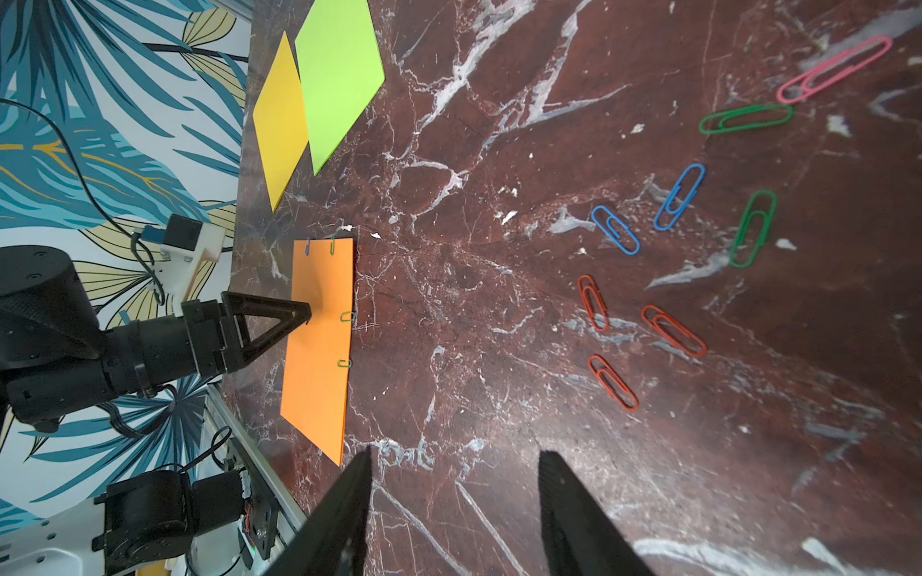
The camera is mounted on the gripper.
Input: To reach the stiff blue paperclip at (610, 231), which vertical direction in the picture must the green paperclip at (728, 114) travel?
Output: down
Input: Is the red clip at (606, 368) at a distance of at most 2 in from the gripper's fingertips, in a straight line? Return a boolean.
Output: false
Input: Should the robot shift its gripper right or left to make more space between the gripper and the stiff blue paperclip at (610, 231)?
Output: left
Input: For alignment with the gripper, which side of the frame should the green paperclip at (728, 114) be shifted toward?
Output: left
